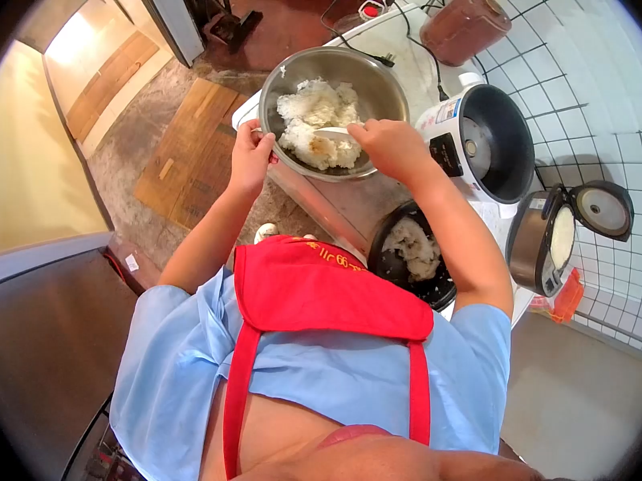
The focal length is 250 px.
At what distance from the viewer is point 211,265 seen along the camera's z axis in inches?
12.90

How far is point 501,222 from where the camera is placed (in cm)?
56.9

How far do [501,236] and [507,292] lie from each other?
16.65 inches

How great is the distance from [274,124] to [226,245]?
0.910 ft

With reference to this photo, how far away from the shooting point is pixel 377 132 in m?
0.307

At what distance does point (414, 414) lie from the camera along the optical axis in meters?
0.156

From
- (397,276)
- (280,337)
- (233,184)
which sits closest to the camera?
(280,337)

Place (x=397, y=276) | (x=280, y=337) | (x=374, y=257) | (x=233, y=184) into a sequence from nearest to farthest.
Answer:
(x=280, y=337)
(x=233, y=184)
(x=374, y=257)
(x=397, y=276)

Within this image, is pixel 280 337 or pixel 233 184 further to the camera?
pixel 233 184

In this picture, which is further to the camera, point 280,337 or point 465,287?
point 465,287

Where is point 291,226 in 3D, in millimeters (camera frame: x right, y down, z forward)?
(-157, -77, 1309)

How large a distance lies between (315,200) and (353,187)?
8.5 cm

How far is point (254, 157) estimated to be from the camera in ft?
1.113

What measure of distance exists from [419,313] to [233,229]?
274mm

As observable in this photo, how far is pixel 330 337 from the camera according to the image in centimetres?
21.5

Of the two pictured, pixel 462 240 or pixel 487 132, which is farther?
pixel 487 132

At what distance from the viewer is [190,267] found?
0.316m

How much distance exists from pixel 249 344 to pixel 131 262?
4.570 ft

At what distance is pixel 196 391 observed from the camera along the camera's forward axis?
0.485 feet

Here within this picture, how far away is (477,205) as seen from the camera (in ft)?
1.787

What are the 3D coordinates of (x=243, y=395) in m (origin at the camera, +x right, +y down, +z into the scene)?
(-0.060, 0.117, 0.153)

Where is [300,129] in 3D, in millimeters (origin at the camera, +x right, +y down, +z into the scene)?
(-38, -203, 417)

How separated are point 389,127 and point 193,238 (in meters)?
0.315
